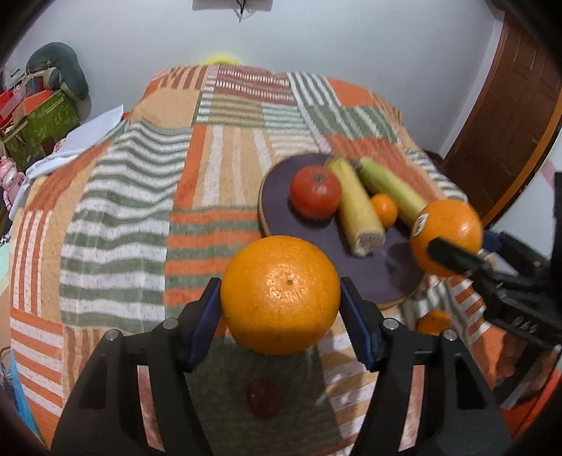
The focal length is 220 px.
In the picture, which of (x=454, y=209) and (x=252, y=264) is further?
(x=454, y=209)

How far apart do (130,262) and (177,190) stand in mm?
87

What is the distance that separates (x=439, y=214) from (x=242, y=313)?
155 millimetres

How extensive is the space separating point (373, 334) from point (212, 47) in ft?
4.322

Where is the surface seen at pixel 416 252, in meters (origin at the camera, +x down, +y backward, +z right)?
(0.021, -0.150, 0.109)

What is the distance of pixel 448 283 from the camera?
20.2 cm

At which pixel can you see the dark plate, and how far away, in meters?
[278, 210], 0.192 meters

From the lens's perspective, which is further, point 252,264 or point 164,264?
point 164,264

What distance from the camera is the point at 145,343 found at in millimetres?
61

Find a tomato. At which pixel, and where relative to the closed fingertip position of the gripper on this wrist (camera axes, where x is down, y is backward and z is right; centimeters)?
[314, 192], offset (-6.3, -4.7, 2.8)

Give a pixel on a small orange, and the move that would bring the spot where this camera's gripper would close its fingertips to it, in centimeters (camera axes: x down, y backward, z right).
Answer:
(384, 209), offset (-5.2, -7.2, 10.5)

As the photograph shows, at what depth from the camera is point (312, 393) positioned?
117mm

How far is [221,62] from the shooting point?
0.900 m

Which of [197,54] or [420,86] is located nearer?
[197,54]

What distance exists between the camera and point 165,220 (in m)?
0.174

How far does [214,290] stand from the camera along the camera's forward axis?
0.329 ft

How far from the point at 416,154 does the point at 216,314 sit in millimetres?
498

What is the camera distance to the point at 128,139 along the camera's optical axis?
0.681 feet

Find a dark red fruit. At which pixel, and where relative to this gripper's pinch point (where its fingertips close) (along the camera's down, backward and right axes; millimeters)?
(263, 400), offset (72, 31, -11)

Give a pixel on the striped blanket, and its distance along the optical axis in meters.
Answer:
[116, 218], 0.162 meters

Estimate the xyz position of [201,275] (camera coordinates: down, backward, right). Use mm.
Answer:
(38, -158, -63)

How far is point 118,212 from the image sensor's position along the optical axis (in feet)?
0.542
